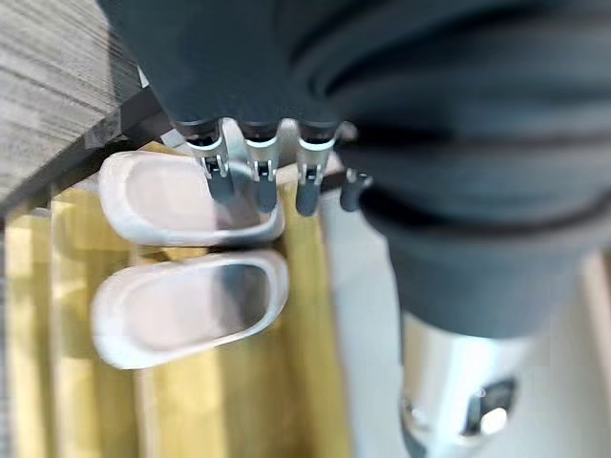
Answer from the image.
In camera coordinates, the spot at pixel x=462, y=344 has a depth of 87 millimetres.
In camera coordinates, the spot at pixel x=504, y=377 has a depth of 103 millimetres.
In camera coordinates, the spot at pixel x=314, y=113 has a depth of 75 millimetres.
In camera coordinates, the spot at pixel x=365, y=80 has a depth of 56 millimetres.
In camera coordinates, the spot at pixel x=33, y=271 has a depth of 444 millimetres.
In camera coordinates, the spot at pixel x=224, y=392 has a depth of 302 millimetres.
